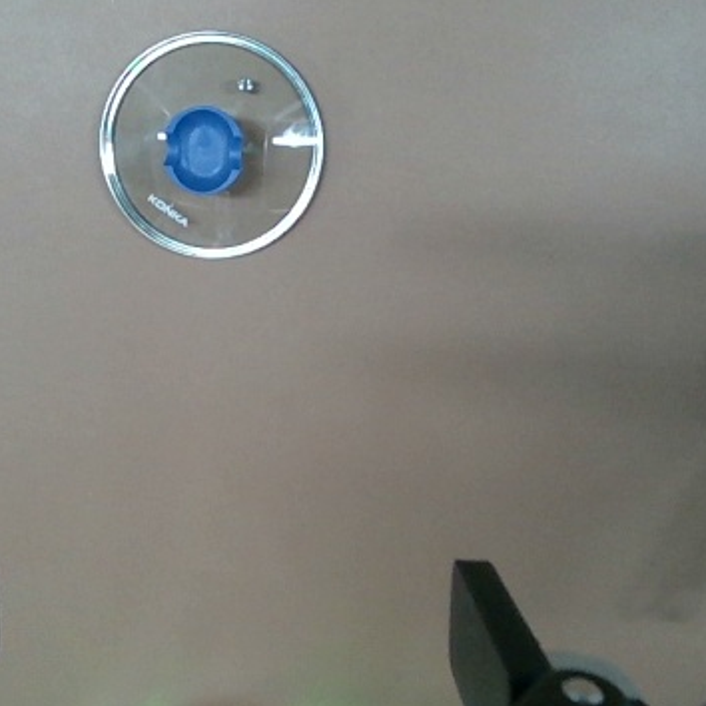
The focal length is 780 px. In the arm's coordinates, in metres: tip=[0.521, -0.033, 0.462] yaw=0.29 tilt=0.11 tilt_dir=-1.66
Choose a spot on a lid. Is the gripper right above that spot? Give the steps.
Lid: at (212, 134)
Going straight down, the gripper lands at: (285, 276)
Gap right in the picture ≈ -0.047 m
Gap up in the picture ≈ 0.110 m
Picture right, in the arm's axes = (cos(yaw), sin(yaw)) = (cos(0.29), sin(0.29)) = (0.958, 0.286)
Picture up, in the arm's axes = (-sin(yaw), cos(yaw)) = (-0.286, 0.958)
Move = gap right × picture right + gap up × picture up = -0.047 × (0.958, 0.286) + 0.110 × (-0.286, 0.958) = (-0.076, 0.092) m
Target = tip + move = (0.521, -0.033) + (-0.076, 0.092) = (0.445, 0.059) m
Distance to move = √((-0.076)² + 0.092²) = 0.119 m
Lined up (within 0.02 m)? 0.119 ≥ 0.02, so no
